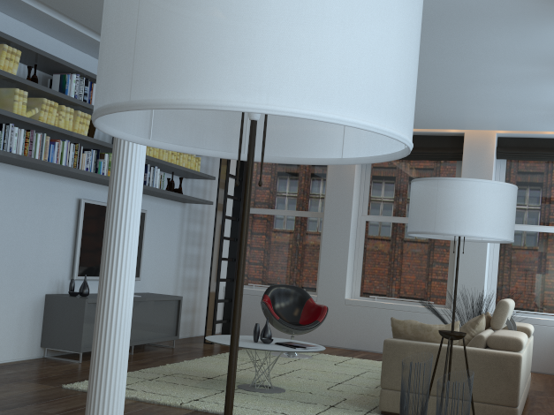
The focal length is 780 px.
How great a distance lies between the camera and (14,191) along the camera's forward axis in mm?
6877

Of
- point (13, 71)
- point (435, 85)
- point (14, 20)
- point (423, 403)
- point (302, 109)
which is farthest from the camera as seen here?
point (435, 85)

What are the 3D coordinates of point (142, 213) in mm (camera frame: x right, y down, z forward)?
(-1528, 66, 8885)

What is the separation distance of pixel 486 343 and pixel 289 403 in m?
1.56

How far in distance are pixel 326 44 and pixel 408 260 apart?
9.56 metres

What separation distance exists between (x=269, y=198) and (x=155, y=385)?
561 cm

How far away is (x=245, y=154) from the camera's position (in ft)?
6.81

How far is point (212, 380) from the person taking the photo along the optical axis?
22.3 ft

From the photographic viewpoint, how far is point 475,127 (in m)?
9.93

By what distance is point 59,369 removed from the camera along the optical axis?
6.76 metres

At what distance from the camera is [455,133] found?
10472 millimetres

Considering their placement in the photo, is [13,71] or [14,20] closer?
[13,71]

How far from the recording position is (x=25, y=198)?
702cm

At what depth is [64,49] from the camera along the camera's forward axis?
745cm

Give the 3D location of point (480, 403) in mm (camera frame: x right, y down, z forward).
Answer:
(1467, 1414, 5656)

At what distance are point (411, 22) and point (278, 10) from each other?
12.7 inches

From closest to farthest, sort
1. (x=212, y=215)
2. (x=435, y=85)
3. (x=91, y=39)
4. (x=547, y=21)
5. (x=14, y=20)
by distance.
(x=547, y=21)
(x=14, y=20)
(x=91, y=39)
(x=435, y=85)
(x=212, y=215)

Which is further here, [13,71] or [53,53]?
[53,53]

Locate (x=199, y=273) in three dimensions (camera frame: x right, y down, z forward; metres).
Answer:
(-1.05, 0.89, 10.50)

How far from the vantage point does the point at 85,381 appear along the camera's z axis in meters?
6.14

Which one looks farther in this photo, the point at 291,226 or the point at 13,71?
the point at 291,226

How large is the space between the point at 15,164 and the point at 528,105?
529 centimetres

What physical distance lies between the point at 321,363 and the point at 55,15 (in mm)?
4580
